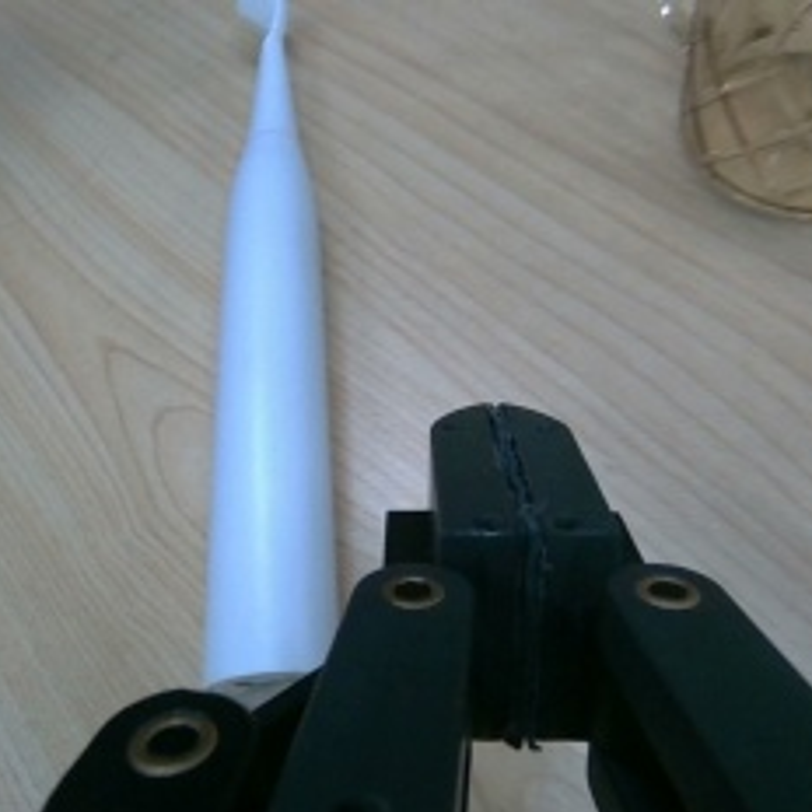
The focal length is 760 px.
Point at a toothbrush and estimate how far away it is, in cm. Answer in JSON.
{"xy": [274, 568], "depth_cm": 14.7}
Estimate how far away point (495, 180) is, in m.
0.215
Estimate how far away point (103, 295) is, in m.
0.210
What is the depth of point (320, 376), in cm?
17.6
